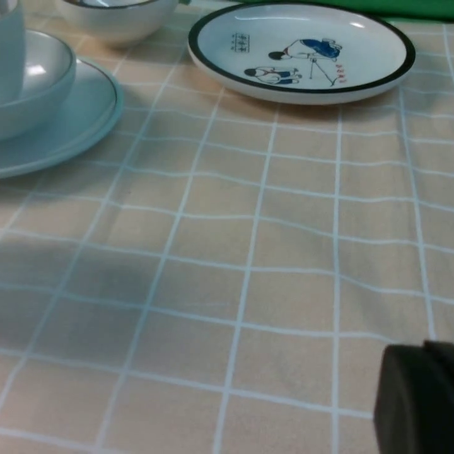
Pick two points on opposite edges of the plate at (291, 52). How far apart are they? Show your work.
Real span ≈ 18.6 cm
Edge pixels: (189, 48), (415, 58)
Apparent span = √((415 - 189)² + (58 - 48)²) = 226 px
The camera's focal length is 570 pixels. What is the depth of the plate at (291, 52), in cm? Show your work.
Distance from the camera = focal length · real span / apparent span = 570 · 18.6 / 226 = 46.9 cm
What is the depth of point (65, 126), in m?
0.399
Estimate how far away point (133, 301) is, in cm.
29.9
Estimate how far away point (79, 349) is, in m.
0.276
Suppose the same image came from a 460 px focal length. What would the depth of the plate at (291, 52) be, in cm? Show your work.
Distance from the camera = focal length · real span / apparent span = 460 · 18.6 / 226 = 37.9 cm
